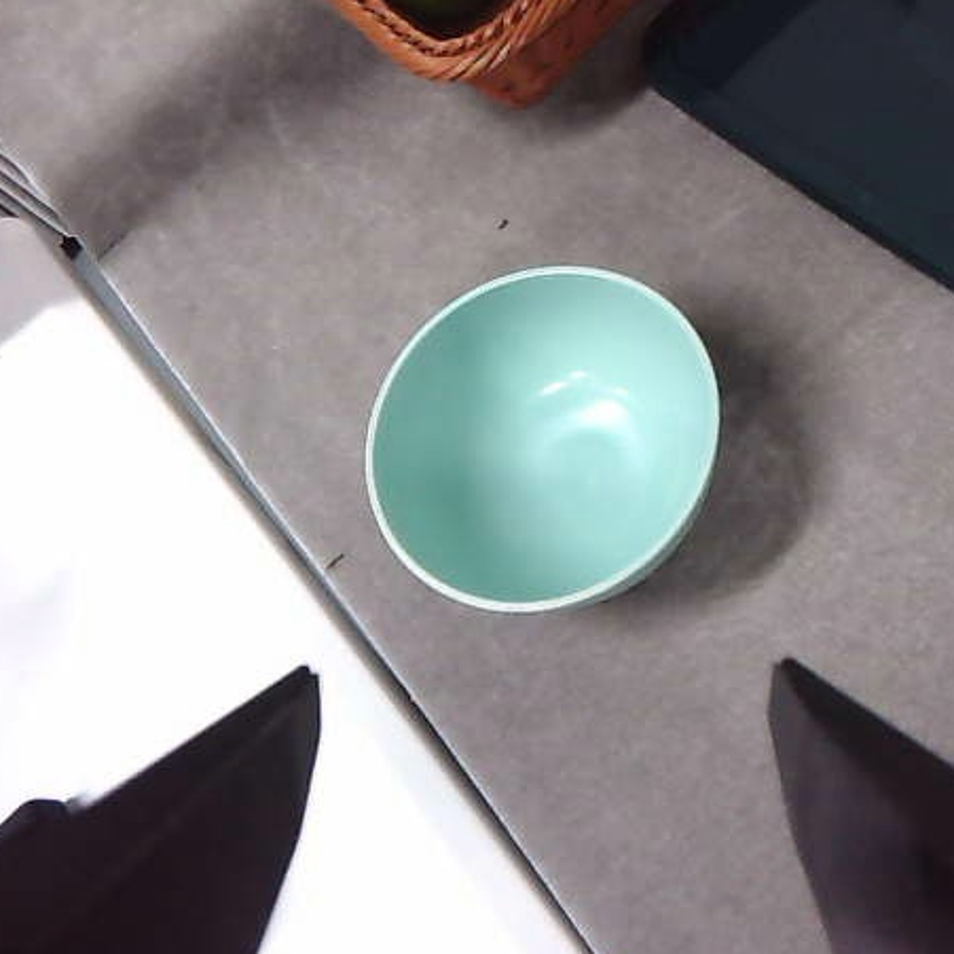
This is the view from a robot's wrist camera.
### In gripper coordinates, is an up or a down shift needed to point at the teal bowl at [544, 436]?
down

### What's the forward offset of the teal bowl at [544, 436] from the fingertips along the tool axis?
236 millimeters

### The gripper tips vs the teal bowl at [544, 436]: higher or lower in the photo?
lower

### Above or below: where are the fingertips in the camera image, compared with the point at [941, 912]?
above

